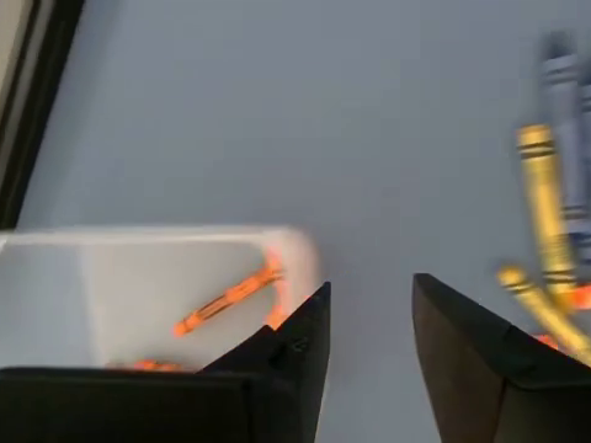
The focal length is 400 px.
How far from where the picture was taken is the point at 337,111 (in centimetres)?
20.7

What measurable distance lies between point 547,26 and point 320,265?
0.518 feet

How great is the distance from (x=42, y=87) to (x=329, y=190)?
19.0cm

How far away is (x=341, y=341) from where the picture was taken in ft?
0.74

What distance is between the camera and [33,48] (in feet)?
0.81

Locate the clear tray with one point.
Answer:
(113, 295)

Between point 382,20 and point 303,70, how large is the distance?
0.152ft

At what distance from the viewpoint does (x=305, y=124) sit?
21.4 centimetres

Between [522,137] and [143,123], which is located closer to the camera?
[522,137]

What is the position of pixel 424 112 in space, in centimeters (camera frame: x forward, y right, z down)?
(19.3, 6.4, -5.4)

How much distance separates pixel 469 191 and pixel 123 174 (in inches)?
8.07

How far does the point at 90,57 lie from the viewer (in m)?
0.25

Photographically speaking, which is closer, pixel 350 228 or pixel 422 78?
pixel 422 78

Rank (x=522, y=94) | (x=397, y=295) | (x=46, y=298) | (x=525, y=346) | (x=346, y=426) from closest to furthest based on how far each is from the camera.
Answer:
1. (x=525, y=346)
2. (x=522, y=94)
3. (x=397, y=295)
4. (x=346, y=426)
5. (x=46, y=298)

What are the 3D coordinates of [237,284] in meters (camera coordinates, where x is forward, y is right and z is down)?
(0.240, -0.034, 0.038)

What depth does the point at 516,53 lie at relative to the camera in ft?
0.57

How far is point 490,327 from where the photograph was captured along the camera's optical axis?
0.234 ft

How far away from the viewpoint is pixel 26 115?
0.853ft
